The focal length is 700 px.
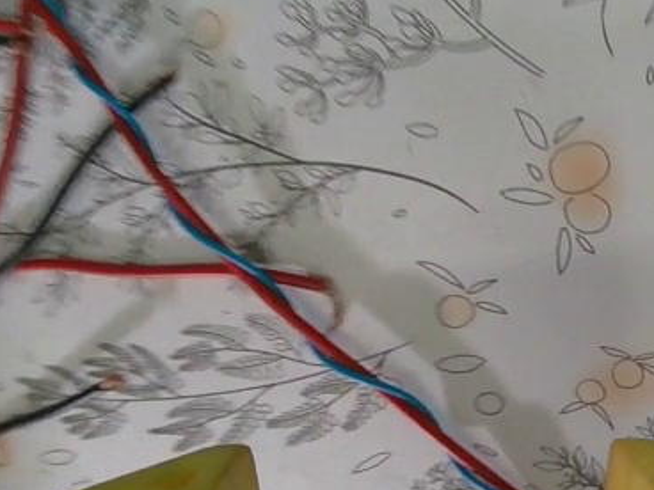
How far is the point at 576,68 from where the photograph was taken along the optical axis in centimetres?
14.0

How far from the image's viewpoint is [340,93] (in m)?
0.160

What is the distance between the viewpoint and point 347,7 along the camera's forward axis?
0.156 metres

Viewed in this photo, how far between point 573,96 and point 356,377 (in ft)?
0.257

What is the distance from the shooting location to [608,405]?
5.82 inches

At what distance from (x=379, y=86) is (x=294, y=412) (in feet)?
0.270

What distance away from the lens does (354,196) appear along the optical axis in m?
0.162

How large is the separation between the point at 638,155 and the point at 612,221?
0.049 feet

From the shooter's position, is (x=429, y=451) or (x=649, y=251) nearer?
(x=649, y=251)

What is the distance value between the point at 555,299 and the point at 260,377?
0.075 m

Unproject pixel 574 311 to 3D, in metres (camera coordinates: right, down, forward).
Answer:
(0.054, 0.015, 0.148)

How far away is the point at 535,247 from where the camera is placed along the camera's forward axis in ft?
0.488

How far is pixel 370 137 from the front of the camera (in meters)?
0.159

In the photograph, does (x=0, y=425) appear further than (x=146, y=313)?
Yes

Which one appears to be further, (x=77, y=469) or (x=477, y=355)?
(x=77, y=469)

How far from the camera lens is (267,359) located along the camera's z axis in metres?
0.176

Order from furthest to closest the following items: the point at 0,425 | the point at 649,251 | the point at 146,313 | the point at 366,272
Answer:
1. the point at 0,425
2. the point at 146,313
3. the point at 366,272
4. the point at 649,251

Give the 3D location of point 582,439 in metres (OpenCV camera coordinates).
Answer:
(0.057, 0.044, 0.151)

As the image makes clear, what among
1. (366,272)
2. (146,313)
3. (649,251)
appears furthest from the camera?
(146,313)

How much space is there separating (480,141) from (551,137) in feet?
0.051

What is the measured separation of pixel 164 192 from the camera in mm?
179

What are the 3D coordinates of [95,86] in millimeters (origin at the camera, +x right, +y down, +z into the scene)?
(-55, -39, 175)

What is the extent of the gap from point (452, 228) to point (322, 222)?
0.031 metres
